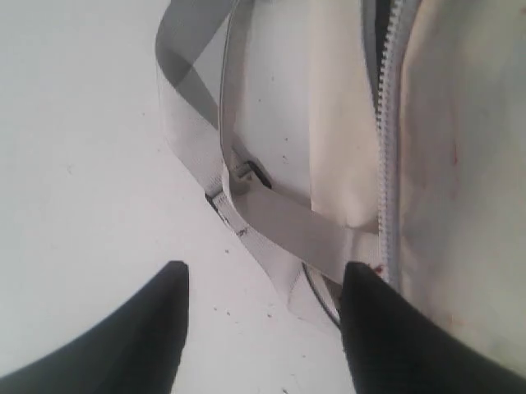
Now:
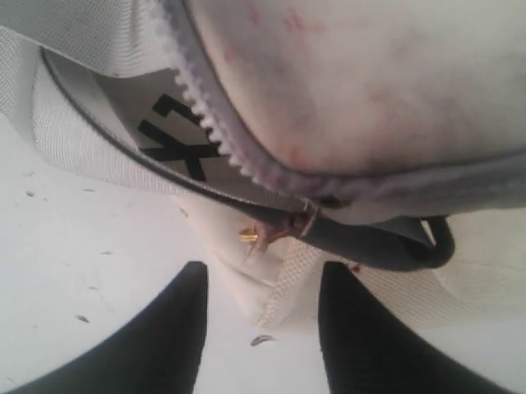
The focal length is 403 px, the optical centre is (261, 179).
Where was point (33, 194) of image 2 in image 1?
[270, 316]
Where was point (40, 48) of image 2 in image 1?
[302, 263]
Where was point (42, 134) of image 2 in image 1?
[293, 301]
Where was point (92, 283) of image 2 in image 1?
[294, 375]
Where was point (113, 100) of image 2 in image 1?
[328, 285]
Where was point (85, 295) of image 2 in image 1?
[289, 381]
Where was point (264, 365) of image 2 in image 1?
out of view
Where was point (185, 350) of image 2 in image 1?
on the gripper
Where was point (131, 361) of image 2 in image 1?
on the gripper
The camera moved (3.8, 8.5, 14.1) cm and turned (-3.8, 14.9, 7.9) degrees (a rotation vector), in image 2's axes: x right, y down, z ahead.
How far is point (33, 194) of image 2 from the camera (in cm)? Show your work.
In image 1: (270, 316)
Lens distortion: small
Without the rotation = (270, 316) rotated by (3.8, -14.9, -7.9) degrees = (182, 294)
Shift in x = 182 - 33 = 149 px
Pixels from centre = 182 - 261 = -79 px
Depth = (focal length · move right - pixels from centre · move ahead) / shift = (403 · 3.8 - (-79) · 14.1) / 149 = (1531.4 - (-1113.9)) / 149 = 2645.3 / 149 = 17.8 cm
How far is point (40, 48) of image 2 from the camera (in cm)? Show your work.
In image 1: (302, 263)
Lens distortion: small
Without the rotation = (302, 263) rotated by (3.8, -14.9, -7.9) degrees = (206, 237)
Shift in y = 237 - 48 = 189 px
Pixels from centre = 237 - 179 = 58 px
Depth = (focal length · move down - pixels from centre · move ahead) / shift = (403 · 8.5 - 58 · 14.1) / 189 = (3425.5 - 817.8) / 189 = 2607.7 / 189 = 13.8 cm
